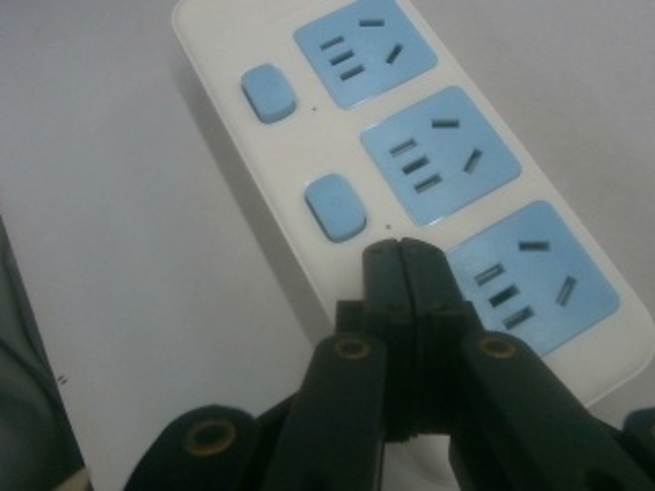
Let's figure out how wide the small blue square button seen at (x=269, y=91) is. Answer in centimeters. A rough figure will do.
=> 1 centimeter
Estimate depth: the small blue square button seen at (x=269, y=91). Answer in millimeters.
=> 127 millimeters
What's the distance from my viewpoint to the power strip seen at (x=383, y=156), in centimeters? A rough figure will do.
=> 12 centimeters
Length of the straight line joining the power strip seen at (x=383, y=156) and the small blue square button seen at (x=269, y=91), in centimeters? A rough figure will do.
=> 4 centimeters
